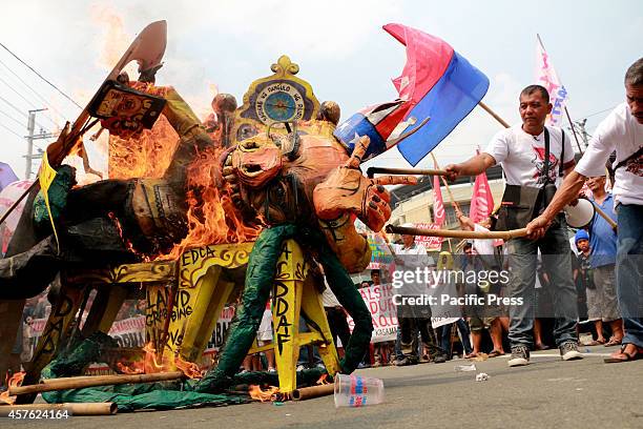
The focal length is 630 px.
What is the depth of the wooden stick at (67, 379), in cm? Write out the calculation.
Endpoints: (40, 380), (96, 377)
True size ≈ 33.7 cm
Size in pixels = √((96 − 40)² + (380 − 377)²) = 56 px
Distance = focal length × true size / size in pixels = 630 × 33.7 / 56 = 379.1 cm
